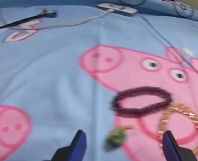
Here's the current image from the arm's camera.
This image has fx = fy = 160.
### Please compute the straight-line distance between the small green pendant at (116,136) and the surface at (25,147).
Approx. 87 mm

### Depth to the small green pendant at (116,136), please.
Approx. 136 mm

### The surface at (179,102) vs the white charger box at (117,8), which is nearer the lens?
The surface at (179,102)

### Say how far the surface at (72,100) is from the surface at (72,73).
Approx. 45 mm

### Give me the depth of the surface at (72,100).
Approx. 172 mm

